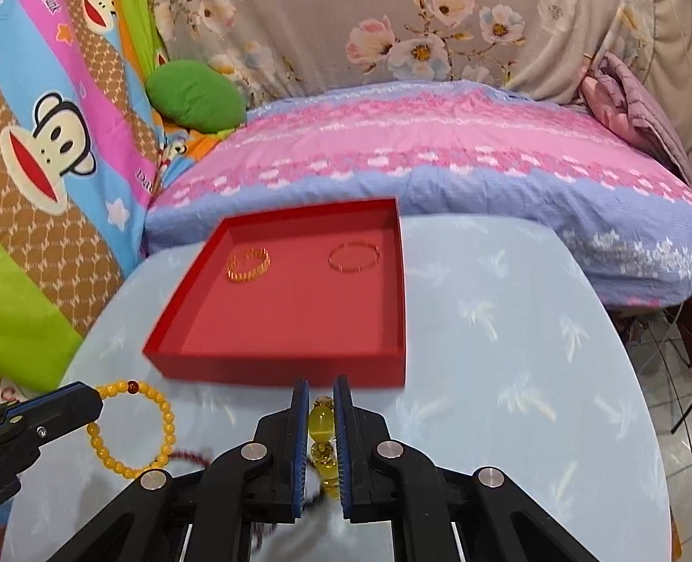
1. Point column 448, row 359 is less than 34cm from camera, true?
yes
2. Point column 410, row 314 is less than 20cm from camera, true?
no
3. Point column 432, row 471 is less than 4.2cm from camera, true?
no
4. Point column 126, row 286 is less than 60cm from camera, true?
yes
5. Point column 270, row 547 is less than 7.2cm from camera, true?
no
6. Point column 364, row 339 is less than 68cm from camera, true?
yes
